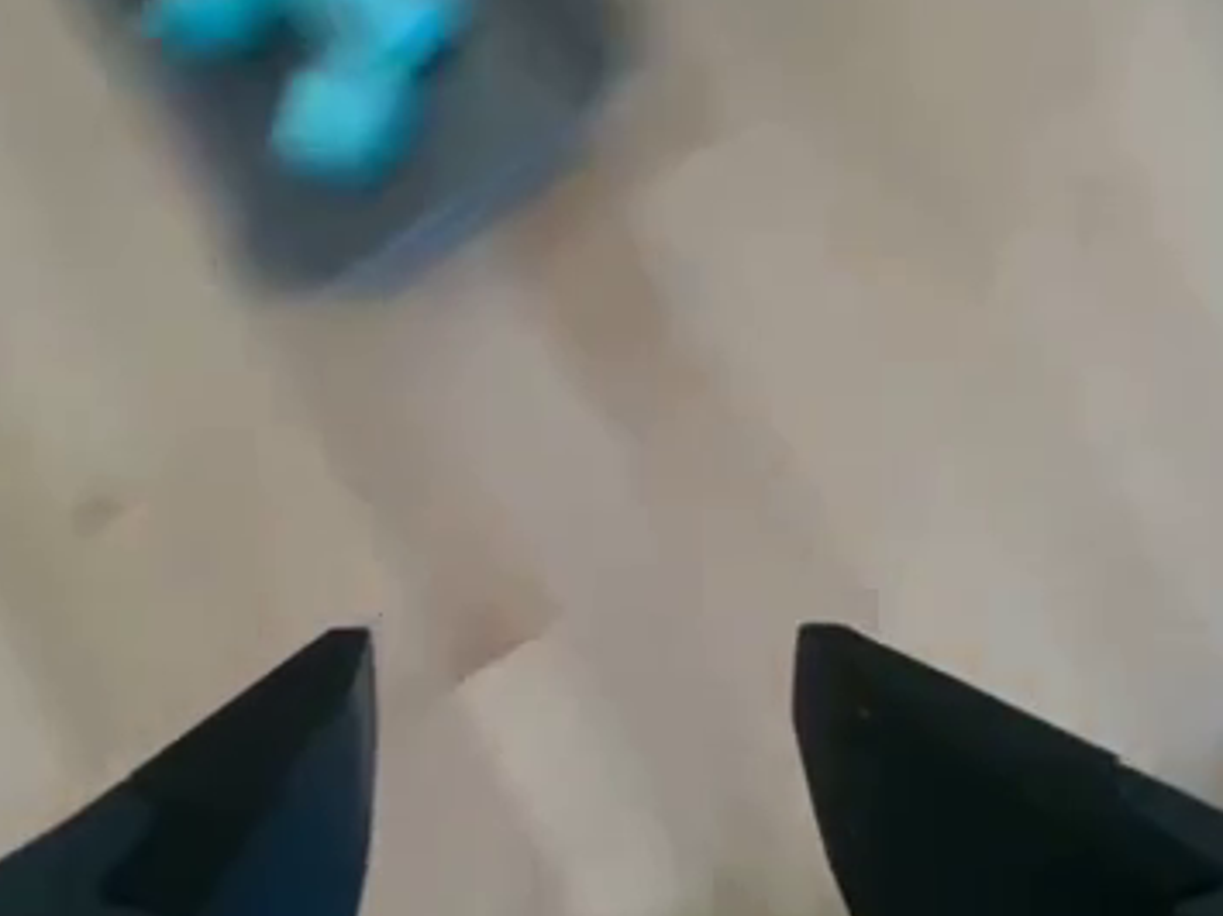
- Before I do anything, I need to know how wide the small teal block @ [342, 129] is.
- 4.5 cm
